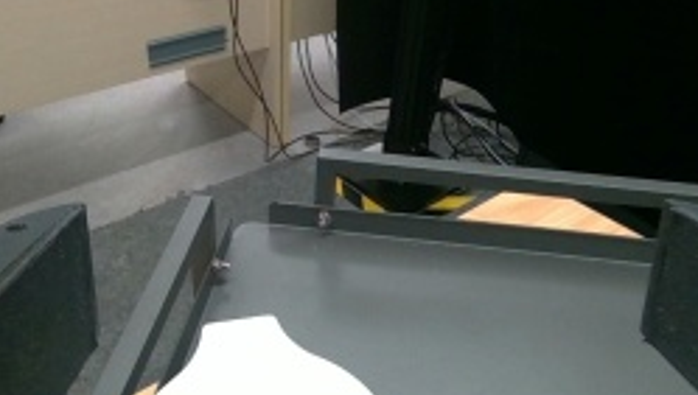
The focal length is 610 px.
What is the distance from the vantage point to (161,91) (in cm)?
223.4

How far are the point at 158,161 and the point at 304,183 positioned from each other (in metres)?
0.463

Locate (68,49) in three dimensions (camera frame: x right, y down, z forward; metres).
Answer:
(-0.652, -0.346, 1.366)

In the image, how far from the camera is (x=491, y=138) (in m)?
1.921

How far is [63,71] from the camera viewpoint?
1.386m

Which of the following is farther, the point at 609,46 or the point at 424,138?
the point at 424,138

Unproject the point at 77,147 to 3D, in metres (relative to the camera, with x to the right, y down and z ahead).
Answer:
(-0.860, -0.159, 1.863)

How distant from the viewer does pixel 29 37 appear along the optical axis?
4.235ft

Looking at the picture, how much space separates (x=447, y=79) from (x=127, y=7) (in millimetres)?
922

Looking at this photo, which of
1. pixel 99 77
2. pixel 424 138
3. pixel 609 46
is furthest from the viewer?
pixel 424 138

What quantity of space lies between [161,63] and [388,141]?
0.679 metres

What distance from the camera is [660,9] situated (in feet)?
3.752

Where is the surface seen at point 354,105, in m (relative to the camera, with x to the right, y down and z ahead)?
(0.013, -0.259, 1.711)

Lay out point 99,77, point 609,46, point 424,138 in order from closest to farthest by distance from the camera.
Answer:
point 609,46, point 99,77, point 424,138

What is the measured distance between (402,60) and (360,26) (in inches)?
5.62

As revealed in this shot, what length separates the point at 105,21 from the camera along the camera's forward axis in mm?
1396

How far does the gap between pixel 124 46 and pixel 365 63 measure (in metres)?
0.624

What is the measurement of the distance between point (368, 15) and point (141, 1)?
1.862 feet

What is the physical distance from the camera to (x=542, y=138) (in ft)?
5.019

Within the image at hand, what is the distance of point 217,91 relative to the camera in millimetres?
2134

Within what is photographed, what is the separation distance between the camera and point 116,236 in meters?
1.532

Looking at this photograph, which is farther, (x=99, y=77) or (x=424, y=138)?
(x=424, y=138)
